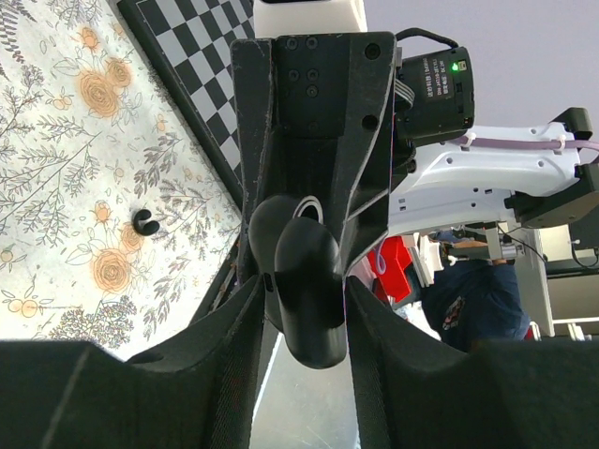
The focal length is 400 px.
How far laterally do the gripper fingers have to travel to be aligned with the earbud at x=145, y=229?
16.6 cm to the left.
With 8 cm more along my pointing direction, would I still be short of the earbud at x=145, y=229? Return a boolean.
True
